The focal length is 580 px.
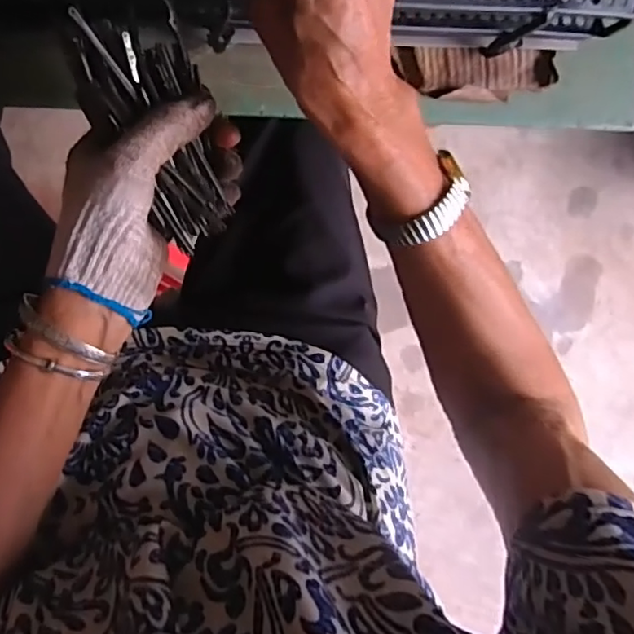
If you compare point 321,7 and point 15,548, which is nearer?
point 321,7

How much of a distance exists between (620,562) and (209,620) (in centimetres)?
17.2

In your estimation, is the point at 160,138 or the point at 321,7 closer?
the point at 321,7

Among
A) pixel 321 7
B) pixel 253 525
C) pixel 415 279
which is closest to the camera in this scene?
pixel 321 7

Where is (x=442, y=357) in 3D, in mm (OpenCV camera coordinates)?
(72, 20, 399)

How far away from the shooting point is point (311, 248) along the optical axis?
1.741 ft

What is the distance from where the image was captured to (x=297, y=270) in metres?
0.533

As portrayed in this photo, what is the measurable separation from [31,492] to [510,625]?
9.51 inches

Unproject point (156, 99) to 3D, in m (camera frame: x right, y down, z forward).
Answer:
(-0.088, -0.120, 0.290)

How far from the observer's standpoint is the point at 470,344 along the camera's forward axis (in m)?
0.373

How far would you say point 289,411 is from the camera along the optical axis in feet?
1.496

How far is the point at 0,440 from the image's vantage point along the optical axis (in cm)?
27.9

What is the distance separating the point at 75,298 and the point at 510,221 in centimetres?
115.6

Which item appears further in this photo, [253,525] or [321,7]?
[253,525]

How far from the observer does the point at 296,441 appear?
1.369ft

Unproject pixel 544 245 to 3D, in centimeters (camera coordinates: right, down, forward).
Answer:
(43.7, -16.4, 129.7)

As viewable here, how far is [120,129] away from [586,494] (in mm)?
282

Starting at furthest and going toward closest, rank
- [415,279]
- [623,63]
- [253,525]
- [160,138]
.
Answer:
[623,63]
[415,279]
[253,525]
[160,138]

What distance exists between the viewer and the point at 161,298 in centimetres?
54.8

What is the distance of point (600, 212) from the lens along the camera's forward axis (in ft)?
4.398

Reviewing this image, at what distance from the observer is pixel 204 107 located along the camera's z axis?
0.289 m

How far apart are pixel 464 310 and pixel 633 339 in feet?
3.896

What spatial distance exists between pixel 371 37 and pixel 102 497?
0.988 feet
